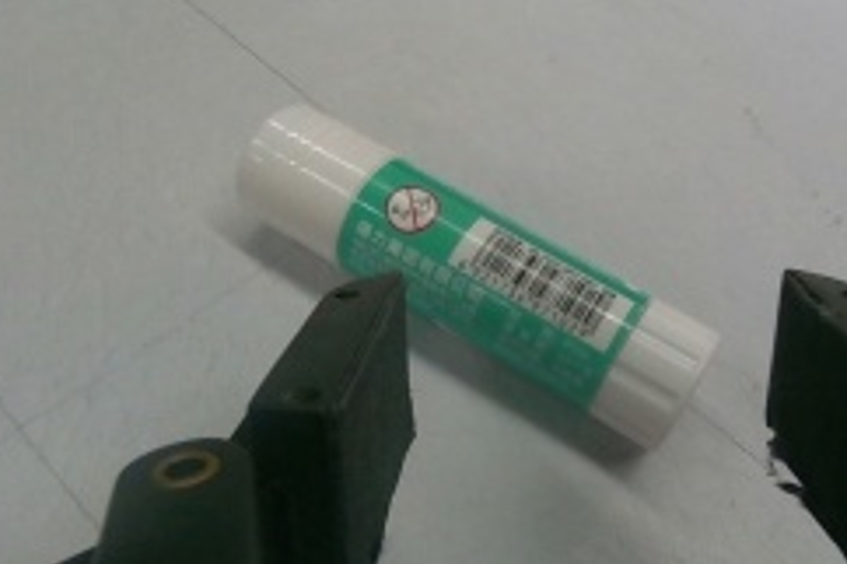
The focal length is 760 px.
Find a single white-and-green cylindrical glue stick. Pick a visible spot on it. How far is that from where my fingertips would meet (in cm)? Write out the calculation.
Where the fingertips would meet: at (583, 330), depth ≈ 11.2 cm
Single white-and-green cylindrical glue stick: at (474, 274), depth ≈ 13.8 cm
Forward = object depth − fingertip depth = 13.8 − 11.2 = 2.6 cm
Right of the fingertips ≈ -1.8 cm
Down from the fingertips ≈ -0.9 cm
Straight-line distance = √(forward² + right² + down²) = √(2.6² + (-1.8)² + (-0.9)²) = 3.3 cm
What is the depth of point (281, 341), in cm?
15.1
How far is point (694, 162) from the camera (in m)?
0.196
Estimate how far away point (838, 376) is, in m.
0.083
